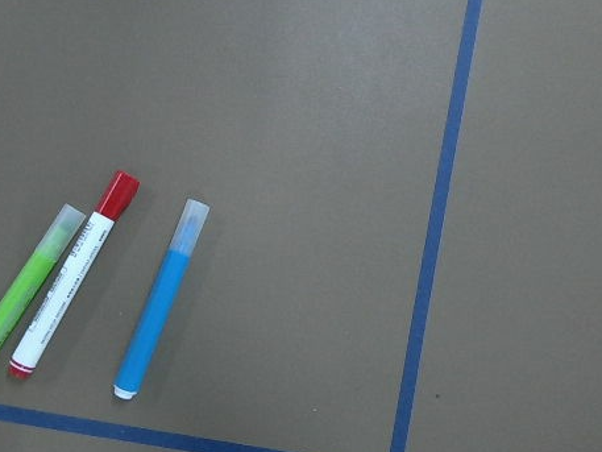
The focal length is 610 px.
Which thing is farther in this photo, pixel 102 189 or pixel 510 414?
pixel 510 414

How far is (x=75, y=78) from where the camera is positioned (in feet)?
1.298

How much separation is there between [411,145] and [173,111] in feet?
0.538

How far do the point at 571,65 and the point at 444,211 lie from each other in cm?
14.0

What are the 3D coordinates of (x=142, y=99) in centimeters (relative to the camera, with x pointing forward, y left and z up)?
(40.1, 10.6, 8.5)

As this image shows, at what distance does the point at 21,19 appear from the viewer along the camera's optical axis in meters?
0.393

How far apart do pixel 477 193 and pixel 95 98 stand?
26.7cm

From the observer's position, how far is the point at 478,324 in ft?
1.386

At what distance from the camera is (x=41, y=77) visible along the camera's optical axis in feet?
1.288

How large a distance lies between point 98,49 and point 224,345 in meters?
0.215

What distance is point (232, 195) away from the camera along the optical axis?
40.5cm

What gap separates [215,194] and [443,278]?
165mm

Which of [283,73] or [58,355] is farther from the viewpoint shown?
[283,73]

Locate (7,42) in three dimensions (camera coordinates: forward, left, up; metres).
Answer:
(0.391, 0.194, 0.121)

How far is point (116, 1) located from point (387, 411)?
0.330 meters

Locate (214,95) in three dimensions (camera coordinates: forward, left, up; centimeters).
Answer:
(40.8, 5.9, 8.8)

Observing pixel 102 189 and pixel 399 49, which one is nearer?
pixel 102 189

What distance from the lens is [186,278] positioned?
39.7cm

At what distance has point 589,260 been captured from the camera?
17.20 inches

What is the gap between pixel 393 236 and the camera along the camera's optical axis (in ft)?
1.373

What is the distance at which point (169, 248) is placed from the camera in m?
0.390
